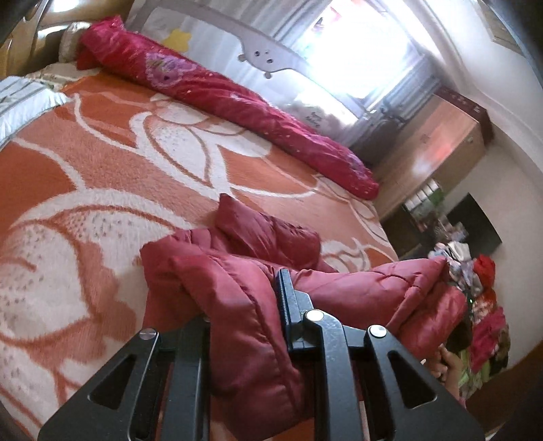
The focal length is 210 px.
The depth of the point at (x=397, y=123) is 187 cm.
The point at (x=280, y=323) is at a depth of 8 cm.
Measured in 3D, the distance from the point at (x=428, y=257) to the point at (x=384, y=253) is 112 cm.
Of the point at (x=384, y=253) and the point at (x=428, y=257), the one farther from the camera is the point at (x=428, y=257).
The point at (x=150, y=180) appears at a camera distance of 38 cm.
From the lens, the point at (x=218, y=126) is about 70 cm away.
